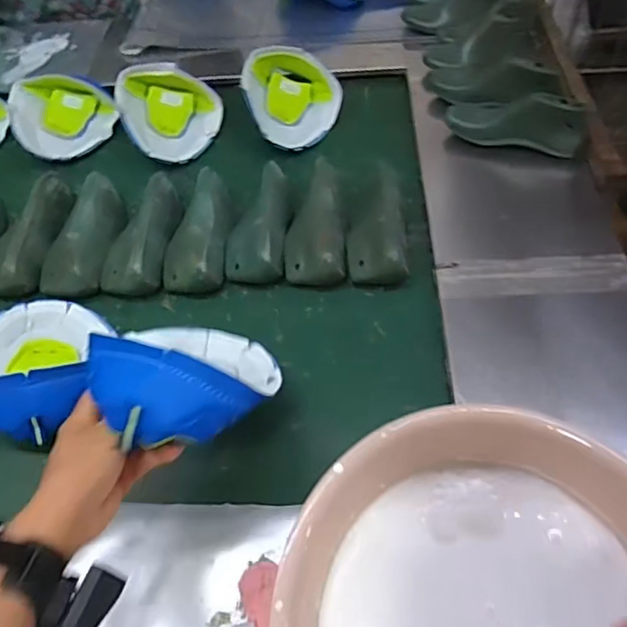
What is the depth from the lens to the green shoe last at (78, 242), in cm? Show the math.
Edges: (107, 177), (59, 297)
Real span across the view ≈ 18.4 cm
Apparent span = √((107 − 59)² + (297 − 177)²) = 129 px
Focal length ≈ 550 px
Depth = focal length × real span ÷ apparent span = 550 × 18.4 ÷ 129 = 78.4 cm
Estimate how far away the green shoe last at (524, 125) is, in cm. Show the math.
Edges: (446, 110), (586, 132)
Real span across the view ≈ 21.3 cm
Apparent span = √((586 − 446)² + (132 − 110)²) = 142 px
Depth = focal length × real span ÷ apparent span = 550 × 21.3 ÷ 142 = 82.5 cm
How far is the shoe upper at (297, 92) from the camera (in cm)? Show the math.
Edges: (292, 46), (292, 150)
Real span across the view ≈ 17.4 cm
Apparent span = 150 − 46 = 104 px
Depth = focal length × real span ÷ apparent span = 550 × 17.4 ÷ 104 = 92.0 cm
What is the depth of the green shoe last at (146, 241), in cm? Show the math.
Edges: (164, 172), (127, 296)
Real span across the view ≈ 18.3 cm
Apparent span = √((164 − 127)² + (296 − 172)²) = 129 px
Depth = focal length × real span ÷ apparent span = 550 × 18.3 ÷ 129 = 78.0 cm
